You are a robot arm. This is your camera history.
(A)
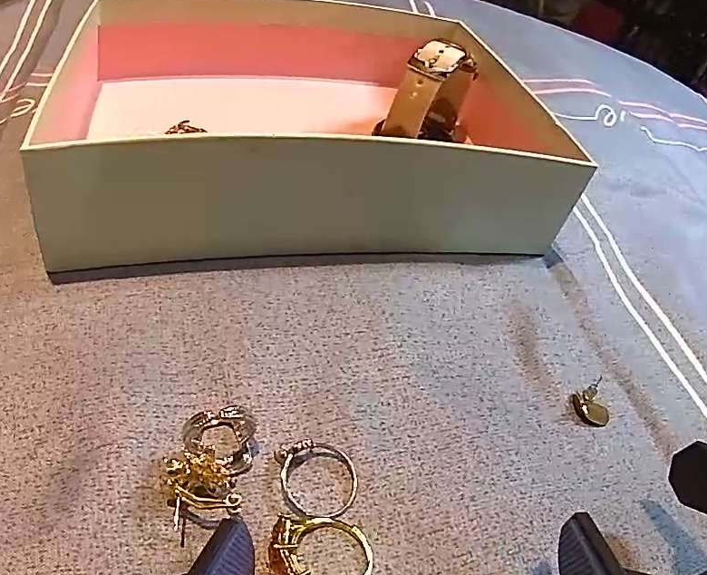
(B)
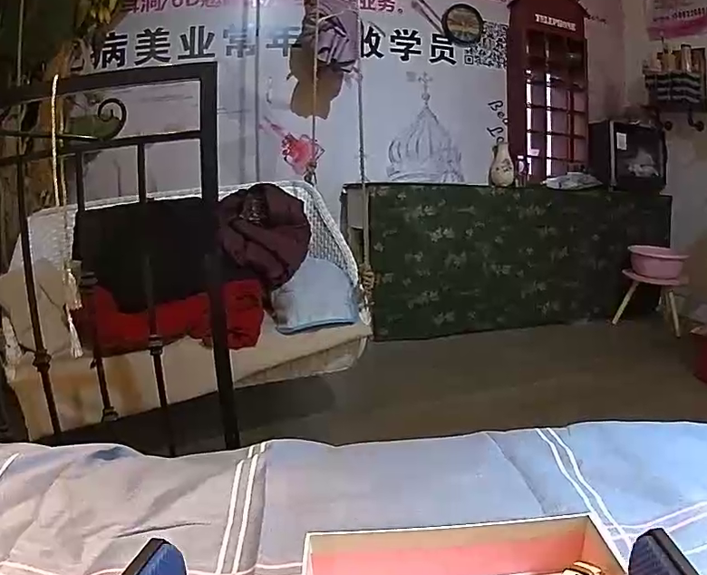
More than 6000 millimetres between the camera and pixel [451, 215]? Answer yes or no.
No.
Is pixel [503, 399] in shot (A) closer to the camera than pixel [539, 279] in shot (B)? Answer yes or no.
Yes.
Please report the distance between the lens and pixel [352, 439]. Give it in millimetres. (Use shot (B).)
1682 millimetres.
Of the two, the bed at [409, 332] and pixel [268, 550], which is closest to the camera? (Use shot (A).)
Pixel [268, 550].
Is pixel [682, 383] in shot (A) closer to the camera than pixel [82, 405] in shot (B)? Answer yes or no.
Yes.
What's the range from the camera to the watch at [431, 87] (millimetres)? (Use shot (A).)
225 millimetres.
